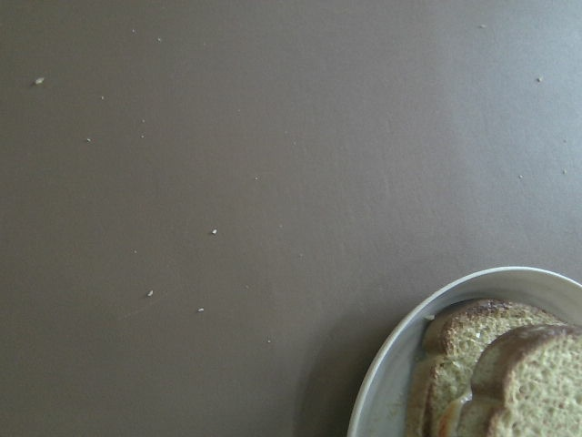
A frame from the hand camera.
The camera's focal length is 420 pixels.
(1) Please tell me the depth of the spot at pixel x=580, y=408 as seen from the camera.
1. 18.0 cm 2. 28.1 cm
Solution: 1
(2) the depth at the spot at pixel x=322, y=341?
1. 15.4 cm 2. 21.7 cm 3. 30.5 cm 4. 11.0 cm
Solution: 2
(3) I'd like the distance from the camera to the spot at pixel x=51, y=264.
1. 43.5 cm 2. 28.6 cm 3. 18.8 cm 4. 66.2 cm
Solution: 3
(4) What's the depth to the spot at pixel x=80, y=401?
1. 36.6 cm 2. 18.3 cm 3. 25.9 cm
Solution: 2
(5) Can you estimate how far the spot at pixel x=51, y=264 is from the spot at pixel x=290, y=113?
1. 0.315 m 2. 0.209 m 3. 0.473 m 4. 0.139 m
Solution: 4
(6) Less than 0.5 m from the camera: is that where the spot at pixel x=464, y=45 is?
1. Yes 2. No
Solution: 1
